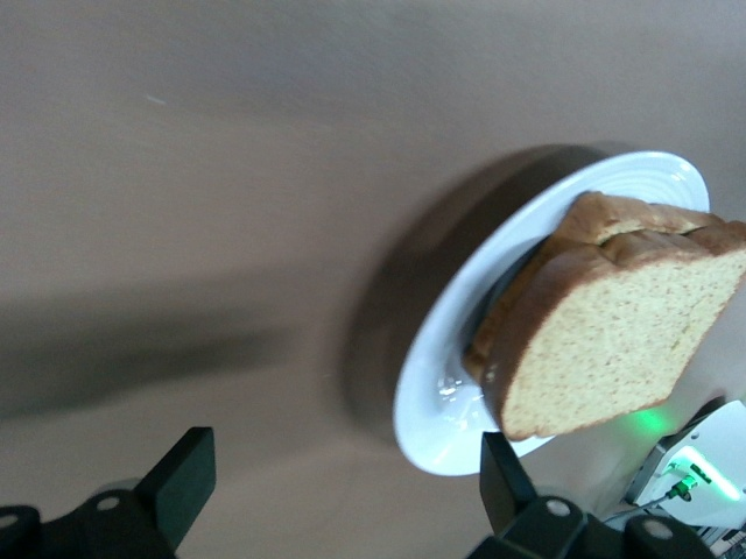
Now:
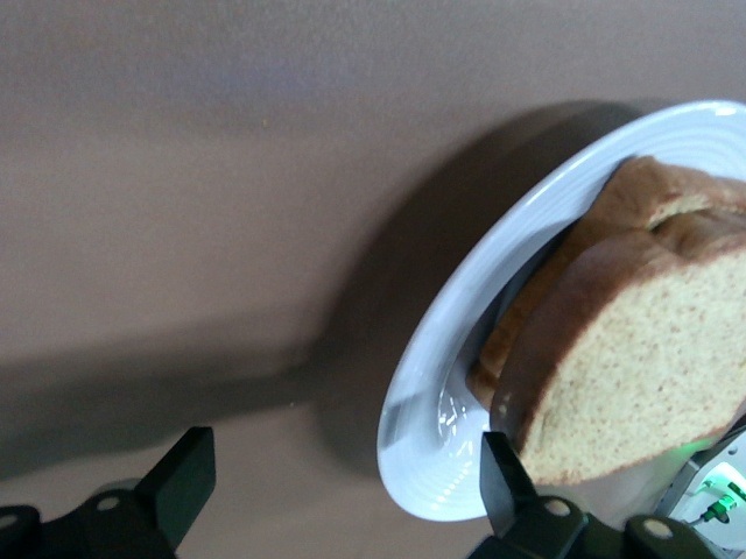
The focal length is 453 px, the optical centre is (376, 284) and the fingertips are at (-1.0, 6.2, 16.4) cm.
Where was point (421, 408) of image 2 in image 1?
[427, 380]
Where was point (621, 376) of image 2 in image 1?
[577, 352]
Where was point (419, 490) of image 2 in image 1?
[423, 446]
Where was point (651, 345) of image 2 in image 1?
[598, 329]
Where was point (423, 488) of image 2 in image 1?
[427, 445]
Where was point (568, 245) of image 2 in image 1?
[541, 255]
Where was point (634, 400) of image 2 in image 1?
[588, 371]
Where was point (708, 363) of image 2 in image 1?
[644, 345]
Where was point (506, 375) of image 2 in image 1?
[492, 352]
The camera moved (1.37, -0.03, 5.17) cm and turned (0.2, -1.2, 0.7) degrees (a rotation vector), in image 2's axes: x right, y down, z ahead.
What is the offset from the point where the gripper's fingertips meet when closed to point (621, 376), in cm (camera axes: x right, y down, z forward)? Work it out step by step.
Match in image 1: (577, 352)
Lens distortion: small
With the camera's turn undone = (577, 352) rotated by (-0.2, 1.2, -0.7) degrees = (589, 352)
Disparity in x = 589 − 621 = -32 px
Pixels from centre = 589 − 376 = 213 px
Depth = (focal length × move right − pixels from centre × move ahead) ÷ disparity = (453 × 1.37 − 213 × 5.17) ÷ (-32) = (620.61 − 1101.21) ÷ (-32) = -480.6 ÷ (-32) = 15.0 cm
Right of the camera = (x − centre x) × depth ÷ focal length = (621 − 376) × 15.0 ÷ 453 = 8.1 cm
Down from the camera = (y − centre y) × depth ÷ focal length = (376 − 284) × 15.0 ÷ 453 = 3.0 cm
From the fingertips = (right, down, depth) − fingertips = (8.1, 3.0, 15.0) − (-1.0, 6.2, 16.4) = (9.1, -3.2, -1.4) cm
Would closing now pinch that exact spot? no
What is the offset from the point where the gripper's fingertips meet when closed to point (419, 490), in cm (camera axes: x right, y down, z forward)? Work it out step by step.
Match in image 1: (423, 446)
Lens distortion: small
With the camera's turn undone = (423, 446) rotated by (-0.2, 1.2, -0.7) degrees = (435, 448)
Disparity in y = 448 − 490 = -42 px
Pixels from centre = 448 − 284 = 164 px
Depth = (focal length × move down − pixels from centre × move ahead) ÷ disparity = (453 × (-0.03) − 164 × 5.17) ÷ (-42) = (-13.59 − 847.88) ÷ (-42) = -861.47 ÷ (-42) = 20.5 cm
Right of the camera = (x − centre x) × depth ÷ focal length = (419 − 376) × 20.5 ÷ 453 = 1.9 cm
Down from the camera = (y − centre y) × depth ÷ focal length = (490 − 284) × 20.5 ÷ 453 = 9.3 cm
From the fingertips = (right, down, depth) − fingertips = (1.9, 9.3, 20.5) − (-1.0, 6.2, 16.4) = (2.9, 3.1, 4.1) cm
Would closing now pinch that exact spot? no
